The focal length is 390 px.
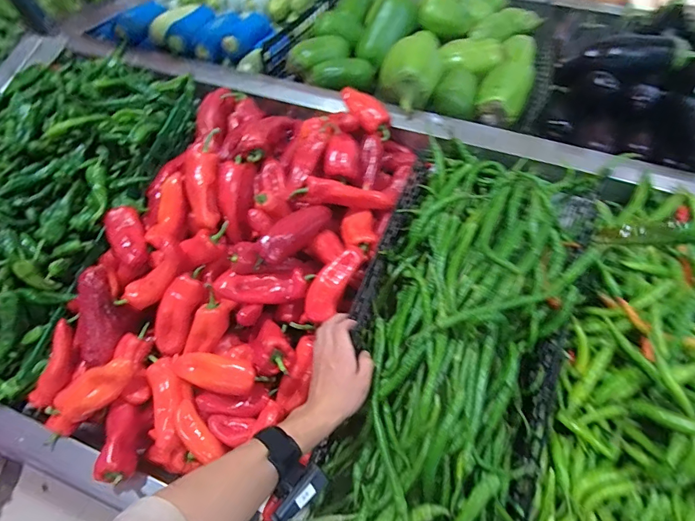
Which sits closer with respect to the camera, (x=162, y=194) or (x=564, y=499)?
(x=564, y=499)

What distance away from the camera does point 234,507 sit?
0.397 meters

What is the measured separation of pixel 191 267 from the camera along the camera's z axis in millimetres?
674

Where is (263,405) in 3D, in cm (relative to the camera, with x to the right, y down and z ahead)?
(-12.7, 22.3, 61.3)

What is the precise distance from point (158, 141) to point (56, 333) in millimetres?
376

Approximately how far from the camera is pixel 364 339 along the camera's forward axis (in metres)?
0.647

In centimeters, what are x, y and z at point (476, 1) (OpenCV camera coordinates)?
(35.9, -71.5, 106.9)

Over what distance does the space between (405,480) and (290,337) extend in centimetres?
30.3

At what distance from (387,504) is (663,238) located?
0.436m

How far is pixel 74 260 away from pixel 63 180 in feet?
0.488

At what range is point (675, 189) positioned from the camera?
25.26 inches

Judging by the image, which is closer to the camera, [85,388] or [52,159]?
[85,388]

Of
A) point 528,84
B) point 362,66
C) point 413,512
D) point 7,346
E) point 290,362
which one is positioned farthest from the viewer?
point 362,66

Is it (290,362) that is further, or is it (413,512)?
(290,362)

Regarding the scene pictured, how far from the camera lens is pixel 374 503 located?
1.675 ft

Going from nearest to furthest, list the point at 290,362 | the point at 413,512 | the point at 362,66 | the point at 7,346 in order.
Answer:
the point at 413,512 → the point at 290,362 → the point at 7,346 → the point at 362,66

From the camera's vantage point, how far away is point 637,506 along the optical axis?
0.485 metres

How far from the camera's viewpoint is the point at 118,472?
0.581 metres

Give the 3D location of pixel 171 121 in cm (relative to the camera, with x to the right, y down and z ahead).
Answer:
(-34.1, -27.1, 79.2)

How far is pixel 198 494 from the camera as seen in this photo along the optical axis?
0.385 metres

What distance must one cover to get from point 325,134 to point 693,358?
2.132 ft

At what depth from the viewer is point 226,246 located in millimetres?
689

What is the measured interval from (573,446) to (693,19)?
37.85 inches
